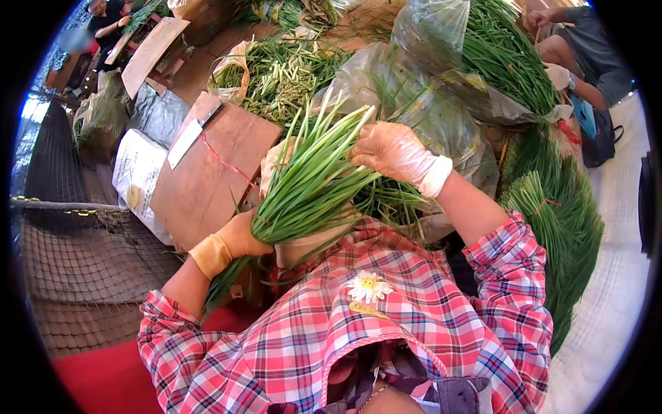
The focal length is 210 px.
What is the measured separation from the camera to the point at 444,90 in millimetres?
536

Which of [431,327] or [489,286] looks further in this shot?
[489,286]

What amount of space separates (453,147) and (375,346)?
2.071 feet

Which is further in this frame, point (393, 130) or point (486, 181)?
point (486, 181)

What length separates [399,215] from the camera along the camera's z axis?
593mm

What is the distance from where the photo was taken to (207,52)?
2.790 feet

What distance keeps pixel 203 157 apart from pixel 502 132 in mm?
1153

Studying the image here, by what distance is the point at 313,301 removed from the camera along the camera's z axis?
0.233 meters

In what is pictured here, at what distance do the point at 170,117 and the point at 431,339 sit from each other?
138.2 centimetres

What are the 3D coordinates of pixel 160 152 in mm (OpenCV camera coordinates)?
(-742, -228, 663)

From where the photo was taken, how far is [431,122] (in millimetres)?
549

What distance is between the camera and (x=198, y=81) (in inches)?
32.92

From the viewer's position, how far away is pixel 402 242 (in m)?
0.381

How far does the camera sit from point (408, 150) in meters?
0.245

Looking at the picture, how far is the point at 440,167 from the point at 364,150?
10.3 centimetres

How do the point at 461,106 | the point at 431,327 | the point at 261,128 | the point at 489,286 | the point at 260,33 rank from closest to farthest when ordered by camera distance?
1. the point at 431,327
2. the point at 489,286
3. the point at 261,128
4. the point at 461,106
5. the point at 260,33

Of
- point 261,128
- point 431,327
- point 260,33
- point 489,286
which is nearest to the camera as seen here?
point 431,327

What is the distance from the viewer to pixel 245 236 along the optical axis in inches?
11.89

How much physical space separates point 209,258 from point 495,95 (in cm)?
70.8

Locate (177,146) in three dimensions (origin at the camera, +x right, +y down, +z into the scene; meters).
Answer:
(-0.509, -0.196, 0.534)

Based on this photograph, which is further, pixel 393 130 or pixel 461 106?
pixel 461 106

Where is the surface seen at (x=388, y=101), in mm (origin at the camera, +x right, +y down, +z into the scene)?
(157, -301, 541)

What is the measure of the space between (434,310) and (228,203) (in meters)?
0.513
